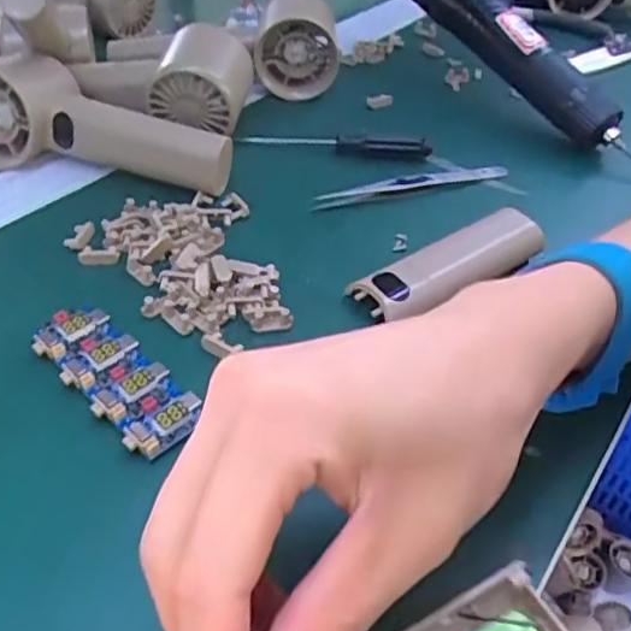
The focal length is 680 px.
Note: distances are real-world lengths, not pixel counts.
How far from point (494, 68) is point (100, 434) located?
39.5 cm

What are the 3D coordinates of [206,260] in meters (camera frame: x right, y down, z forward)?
(-0.053, -0.027, 0.331)

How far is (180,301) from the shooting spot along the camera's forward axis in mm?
310

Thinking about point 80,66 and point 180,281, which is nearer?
point 180,281

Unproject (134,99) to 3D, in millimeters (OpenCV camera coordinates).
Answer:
(-107, -127, 398)

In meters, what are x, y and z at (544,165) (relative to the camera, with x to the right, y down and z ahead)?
(0.156, -0.102, 0.460)

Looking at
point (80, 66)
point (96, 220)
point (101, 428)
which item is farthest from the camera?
point (80, 66)

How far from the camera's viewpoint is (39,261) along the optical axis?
0.33 metres

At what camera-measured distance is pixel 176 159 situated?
0.37 m

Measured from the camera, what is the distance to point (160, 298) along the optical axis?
31.4 centimetres

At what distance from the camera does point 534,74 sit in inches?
17.94

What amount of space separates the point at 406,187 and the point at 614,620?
71.8 centimetres

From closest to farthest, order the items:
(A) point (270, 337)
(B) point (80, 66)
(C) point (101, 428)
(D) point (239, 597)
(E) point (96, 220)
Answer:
(D) point (239, 597), (C) point (101, 428), (A) point (270, 337), (E) point (96, 220), (B) point (80, 66)

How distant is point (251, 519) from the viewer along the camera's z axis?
0.486ft

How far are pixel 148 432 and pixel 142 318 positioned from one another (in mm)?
70

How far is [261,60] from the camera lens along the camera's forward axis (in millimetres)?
454

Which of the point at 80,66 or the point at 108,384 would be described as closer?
the point at 108,384

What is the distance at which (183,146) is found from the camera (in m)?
0.37

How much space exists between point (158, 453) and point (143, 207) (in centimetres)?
15.6

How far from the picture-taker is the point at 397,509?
16.2 centimetres

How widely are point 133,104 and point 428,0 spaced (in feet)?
0.77

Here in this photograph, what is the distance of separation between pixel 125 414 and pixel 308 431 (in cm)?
13.7

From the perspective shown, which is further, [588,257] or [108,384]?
[108,384]
